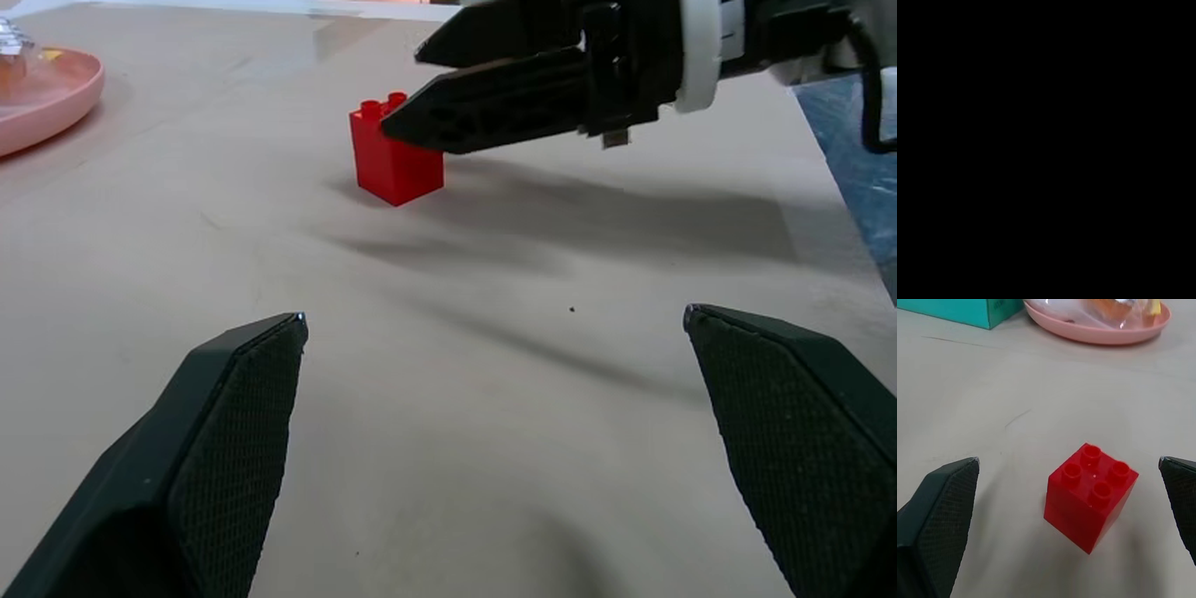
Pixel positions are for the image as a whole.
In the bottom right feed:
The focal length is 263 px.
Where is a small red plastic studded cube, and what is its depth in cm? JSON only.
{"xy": [1090, 495], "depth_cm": 10.3}
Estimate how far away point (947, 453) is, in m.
0.164
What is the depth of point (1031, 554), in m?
0.122
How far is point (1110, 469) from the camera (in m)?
0.113
